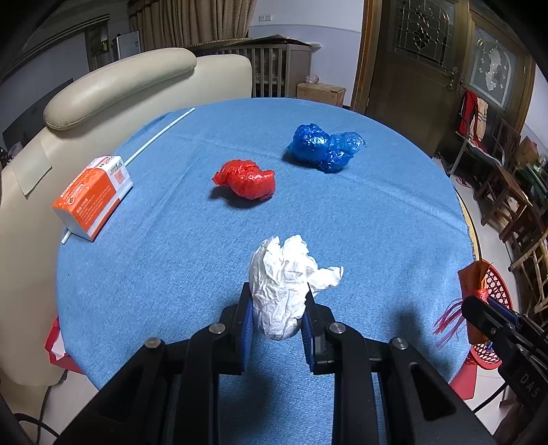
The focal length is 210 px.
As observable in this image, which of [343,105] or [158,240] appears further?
[343,105]

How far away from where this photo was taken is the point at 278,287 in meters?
0.092

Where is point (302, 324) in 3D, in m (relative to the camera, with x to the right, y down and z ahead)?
(0.014, 0.042, 0.091)

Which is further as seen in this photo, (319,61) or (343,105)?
(343,105)

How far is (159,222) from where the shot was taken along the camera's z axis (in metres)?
0.262

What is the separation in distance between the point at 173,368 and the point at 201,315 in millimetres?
134

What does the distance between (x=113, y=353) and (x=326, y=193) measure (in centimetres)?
34.9

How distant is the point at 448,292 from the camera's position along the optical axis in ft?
0.650

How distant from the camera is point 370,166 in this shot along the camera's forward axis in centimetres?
36.1

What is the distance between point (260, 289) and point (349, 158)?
31.0 cm

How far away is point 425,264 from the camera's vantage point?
22.5 cm

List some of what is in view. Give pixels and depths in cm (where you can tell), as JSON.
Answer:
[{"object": "red basket", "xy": [493, 284]}, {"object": "red plastic wad", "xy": [247, 180], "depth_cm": 24.9}, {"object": "thin white rod", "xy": [161, 132], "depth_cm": 45.4}, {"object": "orange carton", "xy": [92, 195]}, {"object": "blue plastic wad", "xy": [324, 147], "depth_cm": 31.0}]

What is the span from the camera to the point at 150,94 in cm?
44.9

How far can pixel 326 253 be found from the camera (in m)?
0.237

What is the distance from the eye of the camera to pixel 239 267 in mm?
224

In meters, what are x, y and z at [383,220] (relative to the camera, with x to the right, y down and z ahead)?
(0.158, -0.021, 0.272)

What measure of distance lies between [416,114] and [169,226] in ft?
8.359
